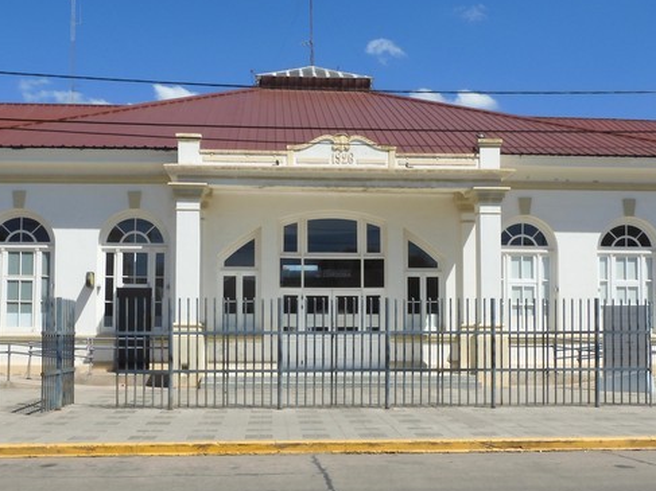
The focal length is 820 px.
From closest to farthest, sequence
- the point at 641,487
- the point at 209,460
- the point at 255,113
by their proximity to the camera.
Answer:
the point at 641,487 < the point at 209,460 < the point at 255,113

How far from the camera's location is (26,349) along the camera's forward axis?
21.6 m

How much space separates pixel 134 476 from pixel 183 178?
1158 cm

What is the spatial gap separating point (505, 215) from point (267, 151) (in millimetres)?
6840

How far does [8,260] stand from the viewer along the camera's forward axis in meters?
22.1

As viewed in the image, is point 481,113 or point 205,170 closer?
point 205,170

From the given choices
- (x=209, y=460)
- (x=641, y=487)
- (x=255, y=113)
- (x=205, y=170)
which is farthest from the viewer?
(x=255, y=113)

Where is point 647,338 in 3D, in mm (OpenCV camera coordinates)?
(6279, 1829, 16086)

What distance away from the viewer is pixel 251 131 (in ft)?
77.2

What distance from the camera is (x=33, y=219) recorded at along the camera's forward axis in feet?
72.8

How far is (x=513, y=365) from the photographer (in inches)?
887

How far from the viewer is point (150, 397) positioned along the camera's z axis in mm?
17852

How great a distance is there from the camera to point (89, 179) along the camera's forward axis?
22.1 meters

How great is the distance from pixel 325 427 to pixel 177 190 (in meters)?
9.12

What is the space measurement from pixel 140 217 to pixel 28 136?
3.68 meters

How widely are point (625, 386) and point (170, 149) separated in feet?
41.6

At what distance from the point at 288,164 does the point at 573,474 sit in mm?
12543

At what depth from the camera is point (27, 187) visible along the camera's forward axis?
2198 centimetres

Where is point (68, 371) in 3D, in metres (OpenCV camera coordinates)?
(-5.08, 2.47, 16.00)

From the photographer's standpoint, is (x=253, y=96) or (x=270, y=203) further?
(x=253, y=96)

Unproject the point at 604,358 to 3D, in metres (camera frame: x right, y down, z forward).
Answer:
(5.42, 2.22, 16.02)

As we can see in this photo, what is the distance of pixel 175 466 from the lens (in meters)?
10.4

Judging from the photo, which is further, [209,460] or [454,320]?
[454,320]
